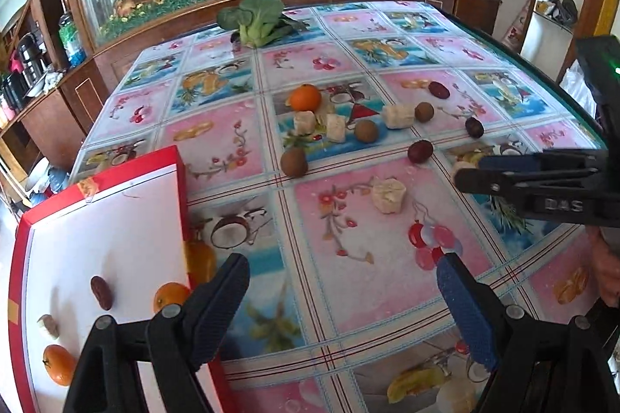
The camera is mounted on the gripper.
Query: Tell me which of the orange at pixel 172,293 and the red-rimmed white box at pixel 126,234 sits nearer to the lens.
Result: The orange
